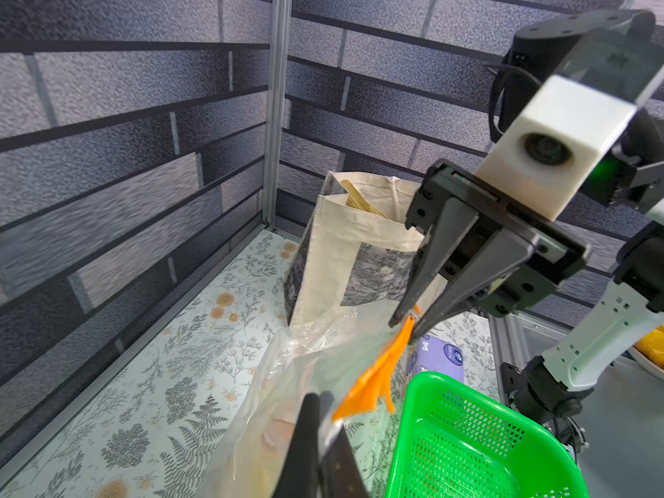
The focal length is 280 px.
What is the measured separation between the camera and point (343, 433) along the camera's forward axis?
7.7 centimetres

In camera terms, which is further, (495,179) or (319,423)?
(495,179)

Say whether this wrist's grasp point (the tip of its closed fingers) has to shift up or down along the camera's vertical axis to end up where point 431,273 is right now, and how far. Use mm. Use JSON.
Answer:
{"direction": "up", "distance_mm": 36}

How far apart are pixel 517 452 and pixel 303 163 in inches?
30.22

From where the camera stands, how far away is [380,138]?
28.60 inches

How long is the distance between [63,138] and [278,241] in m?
0.569

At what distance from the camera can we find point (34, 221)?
32.6 centimetres

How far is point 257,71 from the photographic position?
2.178 ft

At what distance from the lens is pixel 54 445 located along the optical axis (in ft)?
1.282

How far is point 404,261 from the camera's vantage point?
532mm

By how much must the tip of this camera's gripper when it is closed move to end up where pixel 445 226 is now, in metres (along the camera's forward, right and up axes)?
(0.085, 0.076, 0.063)

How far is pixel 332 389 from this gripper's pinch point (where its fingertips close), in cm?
0.8

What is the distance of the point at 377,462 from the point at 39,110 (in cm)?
66.1

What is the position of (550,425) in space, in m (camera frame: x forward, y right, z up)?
(0.565, 0.414, -0.315)

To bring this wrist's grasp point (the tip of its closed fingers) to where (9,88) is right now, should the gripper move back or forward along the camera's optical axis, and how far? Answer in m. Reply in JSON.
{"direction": "forward", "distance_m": 0.174}

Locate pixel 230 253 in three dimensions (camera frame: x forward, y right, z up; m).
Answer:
(0.803, -0.300, -0.013)

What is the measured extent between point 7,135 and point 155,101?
202 mm

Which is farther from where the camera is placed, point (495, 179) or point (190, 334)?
point (190, 334)

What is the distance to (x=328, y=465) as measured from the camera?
6.7 centimetres

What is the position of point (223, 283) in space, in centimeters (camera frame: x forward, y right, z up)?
(69.2, -27.5, -8.1)

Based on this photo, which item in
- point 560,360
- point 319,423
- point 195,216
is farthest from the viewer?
point 195,216

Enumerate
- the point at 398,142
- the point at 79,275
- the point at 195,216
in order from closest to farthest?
the point at 79,275 < the point at 195,216 < the point at 398,142

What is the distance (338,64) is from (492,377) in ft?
2.534

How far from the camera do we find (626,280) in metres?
0.434

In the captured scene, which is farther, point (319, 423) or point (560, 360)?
point (560, 360)

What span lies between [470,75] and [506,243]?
590 mm

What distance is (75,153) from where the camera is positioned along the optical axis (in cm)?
34.8
